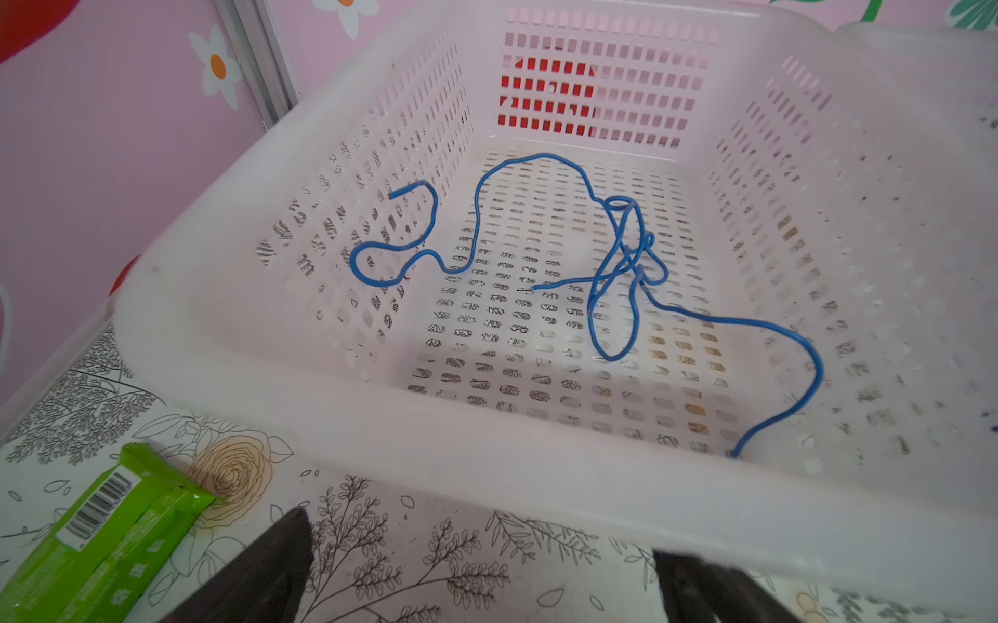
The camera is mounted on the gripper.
1. wrist cam: the white basket at (823, 221) above or below the jaws' center line, how far
Give it in m. Reply in plain English.
Approximately 0.053m up.
2. The gripper tips — how far from the green packet at (84, 576) (m)? Reply in plain English.
0.151m, roughly.
3. How far is the white basket at (823, 221) laterally from where the fingertips are (m)? Reply in plain English.
My estimate is 0.174m right.
4. Estimate how much forward motion is left before the fingertips draw level with the white basket at (823, 221). Give it in m. Reply in plain English.
About 0.117m, forward only.
